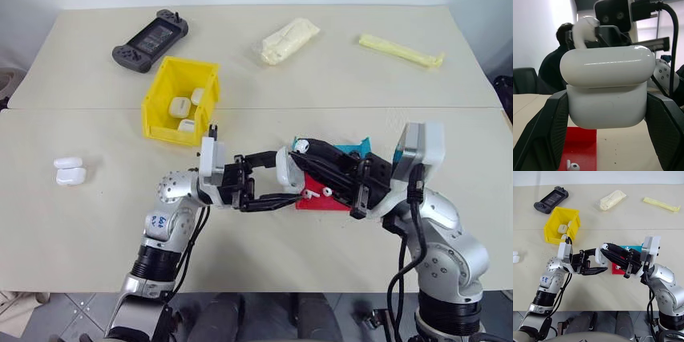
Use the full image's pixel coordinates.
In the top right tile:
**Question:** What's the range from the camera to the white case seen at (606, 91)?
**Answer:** 3.3 inches.

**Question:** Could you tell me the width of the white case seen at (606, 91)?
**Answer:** 1.9 inches.

